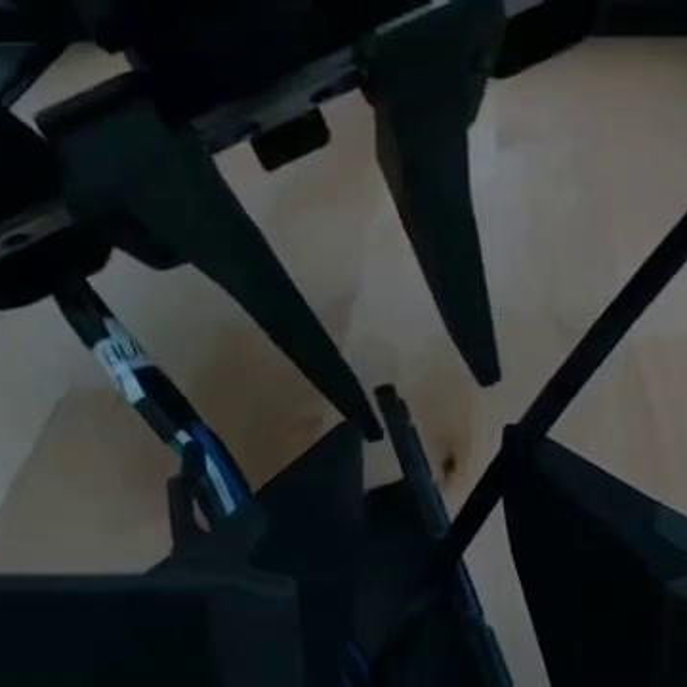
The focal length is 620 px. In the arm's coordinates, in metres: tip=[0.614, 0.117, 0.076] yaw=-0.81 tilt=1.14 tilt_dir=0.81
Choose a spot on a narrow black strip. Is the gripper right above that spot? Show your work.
Narrow black strip: pixel (416, 470)
Where the gripper would land: (436, 564)
Error right in the picture ~ -0.003 m
Error up in the picture ~ 0.023 m
Picture right, in the arm's axes = (cos(yaw), sin(yaw)) = (cos(-0.81), sin(-0.81)) = (0.689, -0.724)
Picture up, in the arm's axes = (-sin(yaw), cos(yaw)) = (0.724, 0.689)
Move = error right * picture right + error up * picture up = -0.003 * (0.689, -0.724) + 0.023 * (0.724, 0.689) = (0.015, 0.018) m
New position = tip + move = (0.614, 0.117) + (0.015, 0.018) = (0.629, 0.135) m
Length of the move = sqrt(0.015**2 + 0.018**2) = 0.023 m
Lined up (within 0.02 m)? 0.023 >= 0.02, so no
